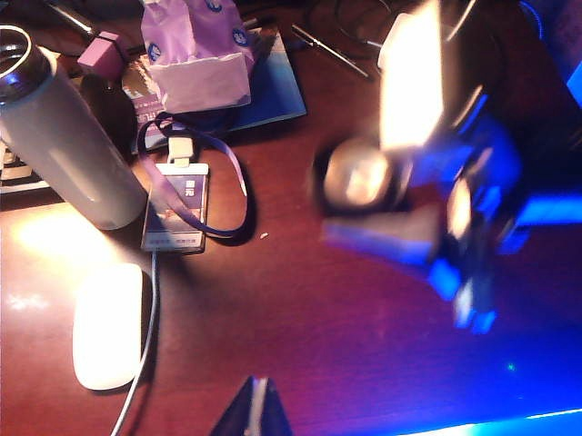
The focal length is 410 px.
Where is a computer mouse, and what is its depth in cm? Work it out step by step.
Pixel: (107, 311)
Edge pixels: (105, 389), (109, 266)
Span in pixels = √((109 - 105)² + (389 - 266)²) = 123 px
Physical span ≈ 11.1 cm
Distance from the camera = focal length × physical span / span in pixels = 410 × 11.1 / 123 = 37.0 cm
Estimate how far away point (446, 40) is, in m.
0.160
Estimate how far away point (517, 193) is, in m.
0.213
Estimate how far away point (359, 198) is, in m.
0.252
